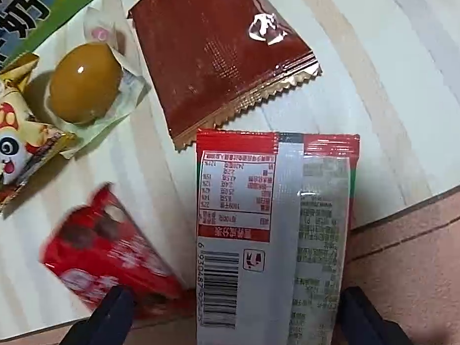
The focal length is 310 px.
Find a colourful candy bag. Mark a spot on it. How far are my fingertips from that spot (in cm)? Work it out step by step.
Where the fingertips would meet: pixel (237, 292), depth ~ 12.9 cm
Colourful candy bag: pixel (274, 195), depth ~ 9.5 cm
Ahead = object depth - fingertip depth = 9.5 - 12.9 = -3.4 cm
Right of the fingertips ~ 1.1 cm
Down from the fingertips ~ -4.1 cm
Straight-line distance = sqrt(ahead**2 + right**2 + down**2) = sqrt((-3.4)**2 + 1.1**2 + (-4.1)**2) = 5.4 cm
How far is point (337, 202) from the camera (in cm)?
9.2
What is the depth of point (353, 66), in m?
0.104
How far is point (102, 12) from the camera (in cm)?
14.2
